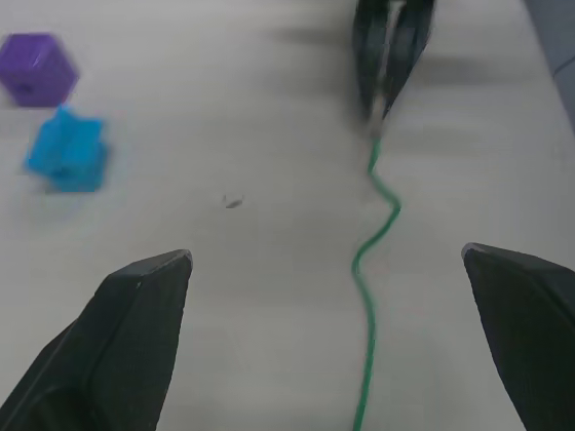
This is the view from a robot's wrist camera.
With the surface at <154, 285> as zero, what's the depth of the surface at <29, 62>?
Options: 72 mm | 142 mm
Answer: 142 mm
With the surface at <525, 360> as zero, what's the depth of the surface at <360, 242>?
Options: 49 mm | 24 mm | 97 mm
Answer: 97 mm
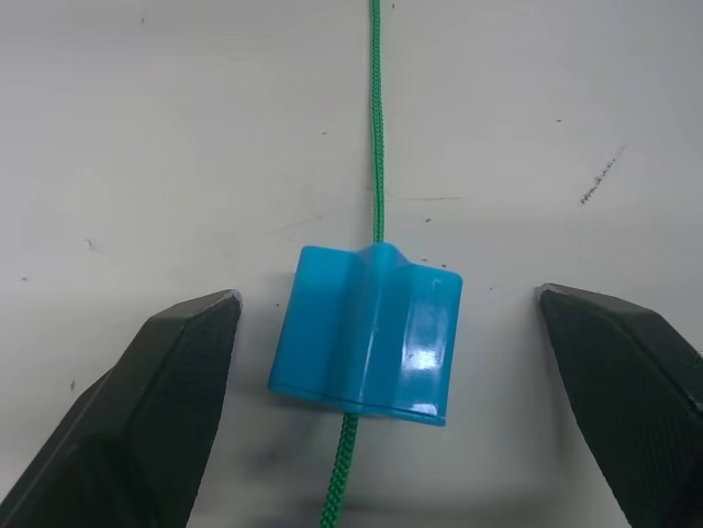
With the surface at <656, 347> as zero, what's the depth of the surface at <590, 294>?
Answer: 22 mm
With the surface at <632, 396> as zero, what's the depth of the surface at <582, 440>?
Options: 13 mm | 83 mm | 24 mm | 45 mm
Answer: 24 mm
